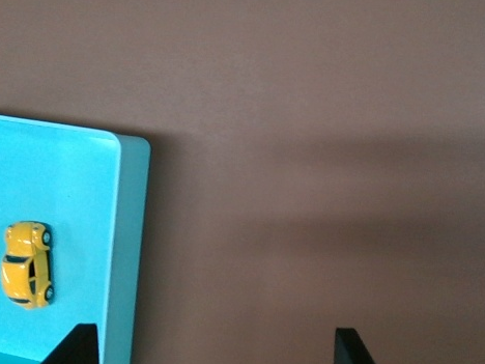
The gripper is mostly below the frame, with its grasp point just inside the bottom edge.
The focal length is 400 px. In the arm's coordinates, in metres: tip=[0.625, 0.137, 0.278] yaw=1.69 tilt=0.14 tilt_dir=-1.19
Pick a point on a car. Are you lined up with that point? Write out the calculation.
Car: pixel (29, 263)
Going straight down, the gripper lands at: (268, 222)
Error right in the image ≈ -0.270 m
Error up in the image ≈ -0.044 m
Image right, in the arm's axes = (cos(yaw), sin(yaw)) = (cos(1.69), sin(1.69)) = (-0.119, 0.993)
Image up, in the arm's axes = (-sin(yaw), cos(yaw)) = (-0.993, -0.119)
Move = error right × image right + error up × image up = -0.270 × (-0.119, 0.993) + (-0.044) × (-0.993, -0.119) = (0.076, -0.263) m
Goal = tip + move = (0.625, 0.137) + (0.076, -0.263) = (0.701, -0.126) m
Distance to move = √(0.076² + (-0.263)²) = 0.274 m
Lined up (within 0.02 m)? 0.274 ≥ 0.02, so no
